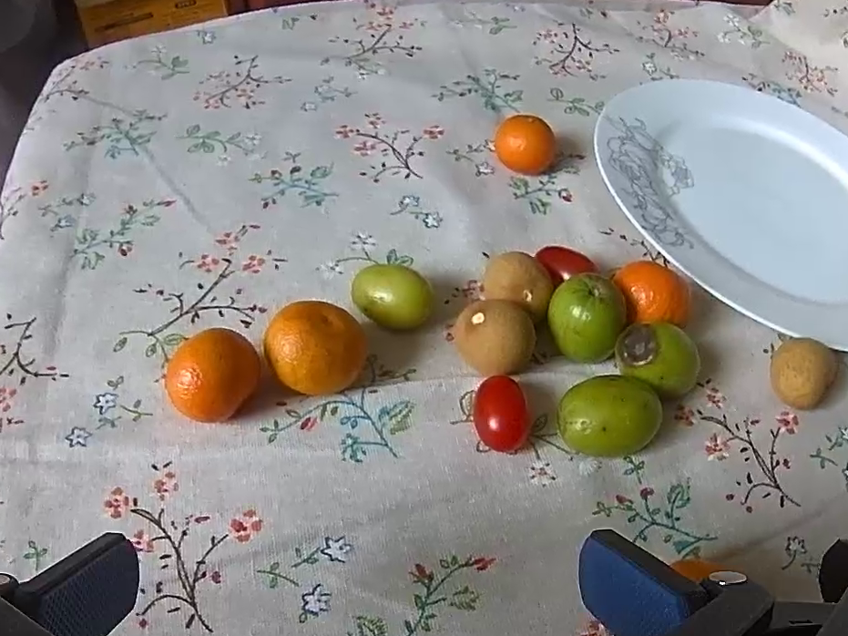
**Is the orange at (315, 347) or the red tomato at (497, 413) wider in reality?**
The orange

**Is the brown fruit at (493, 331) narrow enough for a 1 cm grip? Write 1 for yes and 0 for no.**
0

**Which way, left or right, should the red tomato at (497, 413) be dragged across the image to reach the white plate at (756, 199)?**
Right

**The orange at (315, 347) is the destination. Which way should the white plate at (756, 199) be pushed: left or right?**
Left

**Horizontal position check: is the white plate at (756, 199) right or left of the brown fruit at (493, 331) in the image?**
Right

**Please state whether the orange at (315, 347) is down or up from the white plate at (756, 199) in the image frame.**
Down

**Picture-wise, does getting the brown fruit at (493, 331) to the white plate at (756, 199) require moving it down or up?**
Up

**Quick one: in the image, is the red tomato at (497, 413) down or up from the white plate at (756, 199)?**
Down

